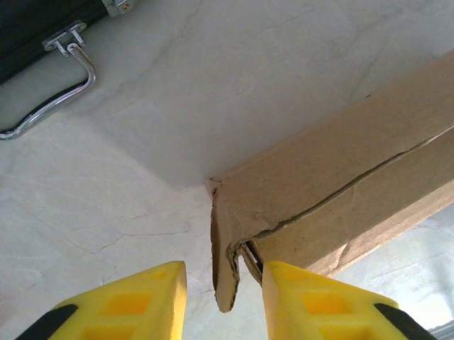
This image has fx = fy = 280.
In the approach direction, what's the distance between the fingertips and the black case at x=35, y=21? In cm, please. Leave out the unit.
13.3
